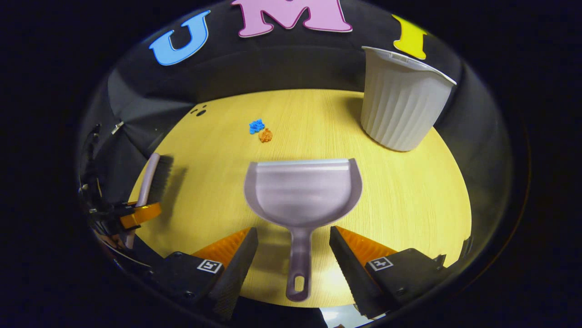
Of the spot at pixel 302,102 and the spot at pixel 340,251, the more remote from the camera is the spot at pixel 302,102.
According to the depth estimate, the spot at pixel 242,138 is 361 millimeters from the camera.
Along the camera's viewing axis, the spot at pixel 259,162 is 287 millimeters out.
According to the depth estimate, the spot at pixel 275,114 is 414 millimeters from the camera.
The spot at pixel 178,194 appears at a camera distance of 270 millimeters.
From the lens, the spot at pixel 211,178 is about 290 millimeters away.
